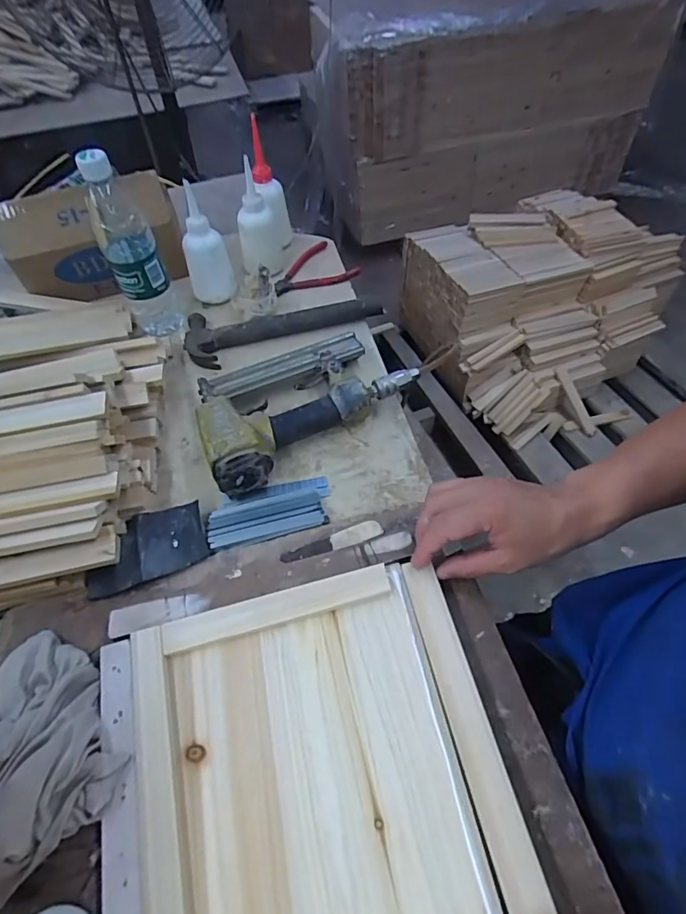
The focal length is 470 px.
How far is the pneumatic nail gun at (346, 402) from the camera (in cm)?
56.3
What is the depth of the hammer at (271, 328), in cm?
66.6
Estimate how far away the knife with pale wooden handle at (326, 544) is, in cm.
47.0
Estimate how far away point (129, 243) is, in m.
0.572
